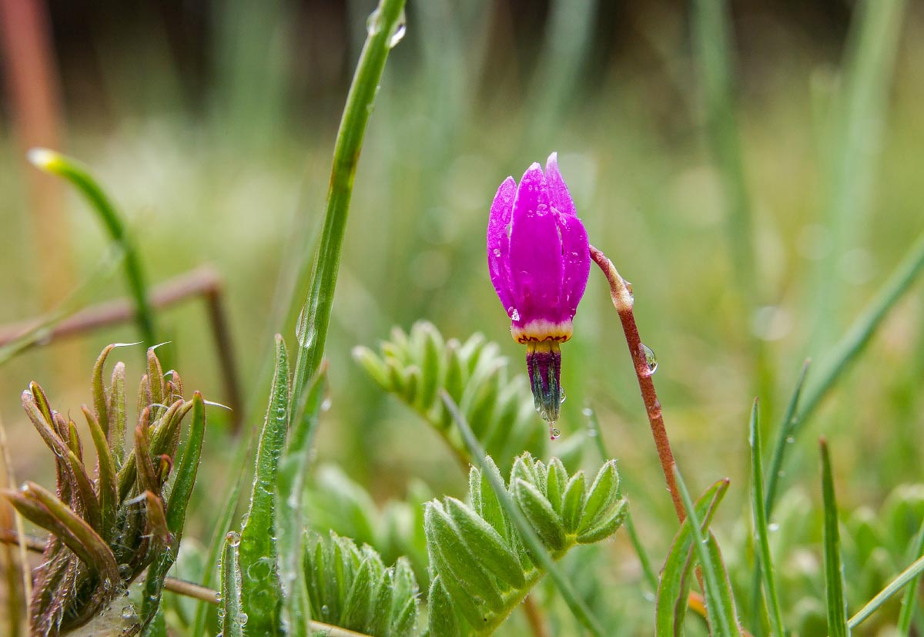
Okay, the magenta petal at (536,253) versus the surface at (450,365): which one's closer to the camera? Answer in JSON.
Answer: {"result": "magenta petal at (536,253)"}
Camera distance of the green grass blade at (264,508)? (Unit: mm) Answer in JSON.
Answer: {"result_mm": 108}
Can you tell how far the surface at (530,243) is from the camera? (Unit: mm) Answer in JSON.
Answer: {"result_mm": 112}
Estimate depth: the surface at (118,511). (Unit: mm) Answer in JSON.
Answer: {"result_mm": 110}
Quick check: how far is the magenta petal at (536,253) from the surface at (568,508)? (Unit: mm) Answer in JSON.
Answer: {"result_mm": 22}
Tell me how far it is between the surface at (530,243) and the green grass blade at (264,508). (Unit: mm) Answer in JSON.
Answer: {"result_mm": 32}
Measure the surface at (450,365) to the surface at (118,511), straight line. (Unit: mm) Answer in JSON.
Answer: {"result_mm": 50}
How much distance separates the camera from the surface at (568,508)? (Unit: mm) Answer in JSON.
Answer: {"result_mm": 111}
